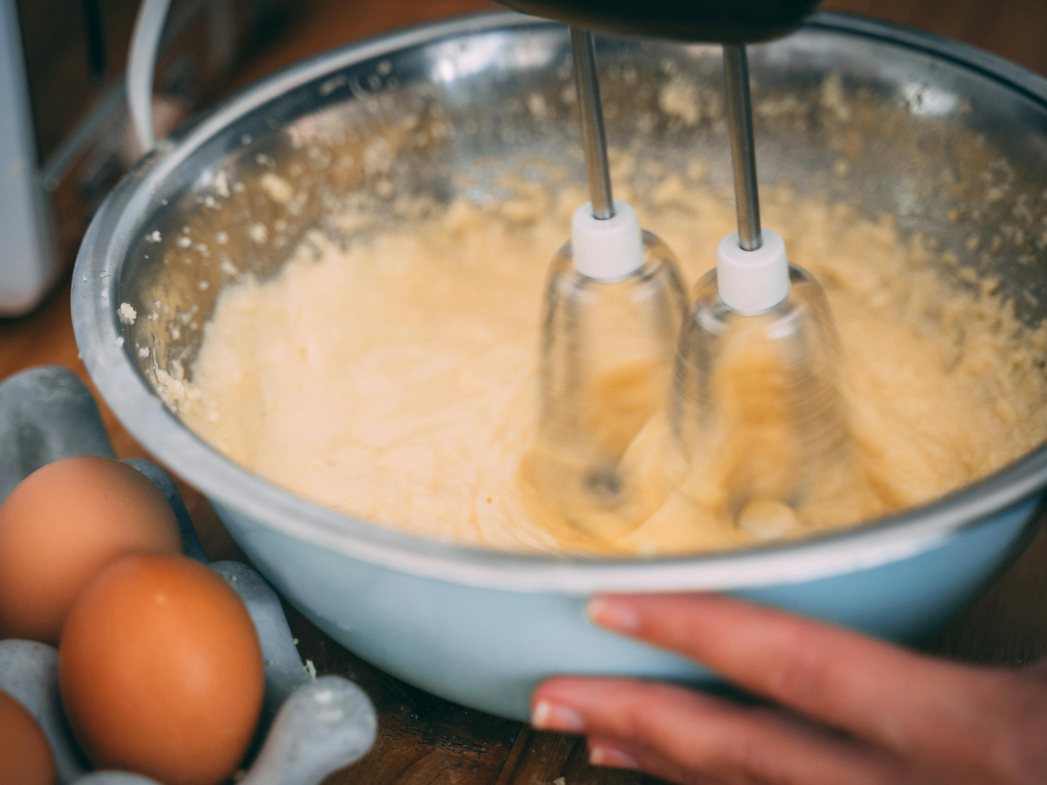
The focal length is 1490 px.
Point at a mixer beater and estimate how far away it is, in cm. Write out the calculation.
Position in the image: (602, 335)
Edges: (591, 36), (591, 530)
Size in pixels = 530 - 36 = 494 px
True size ≈ 13.3 cm
Depth = focal length × true size / size in pixels = 1490 × 13.3 / 494 = 40.1 cm
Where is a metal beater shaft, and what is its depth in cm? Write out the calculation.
Position in the image: (740, 146)
Edges: (727, 46), (755, 248)
Size in pixels = √((755 - 727)² + (248 - 46)²) = 204 px
True size ≈ 4.3 cm
Depth = focal length × true size / size in pixels = 1490 × 4.3 / 204 = 31.4 cm
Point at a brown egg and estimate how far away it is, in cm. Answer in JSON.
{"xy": [163, 673], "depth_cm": 30.0}
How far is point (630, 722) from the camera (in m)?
0.303
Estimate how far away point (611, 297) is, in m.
0.382
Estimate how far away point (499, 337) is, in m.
0.474
